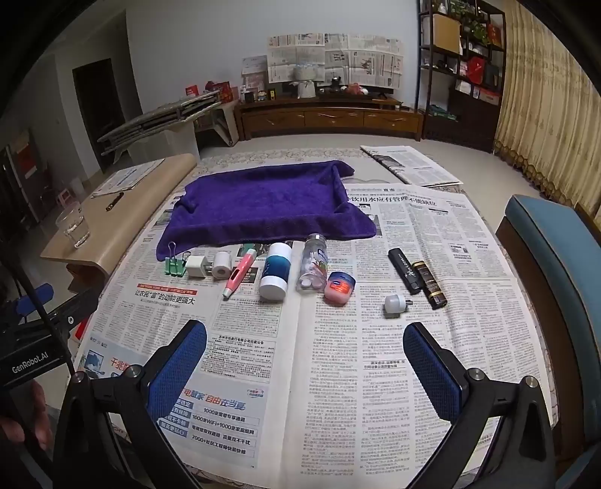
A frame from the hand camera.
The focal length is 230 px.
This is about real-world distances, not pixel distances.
<question>If I drew a straight line from the spot at pixel (353, 193) to the spot at pixel (203, 181), how long would it be? Roughly is fine.</question>
<answer>Approx. 35 centimeters.</answer>
<question>If I drew a straight line from the spot at pixel (433, 225) to the spot at pixel (454, 94), how long would it be? Roughly is fine.</question>
<answer>Approx. 259 centimeters.</answer>
<question>If I drew a straight line from the spot at pixel (343, 66) to the spot at pixel (328, 165), how long would it be? Roughly is fine.</question>
<answer>Approx. 197 centimeters.</answer>
<question>Estimate the distance between the camera and the spot at pixel (328, 165). Roughly is fine.</question>
<answer>Approx. 49 centimeters.</answer>
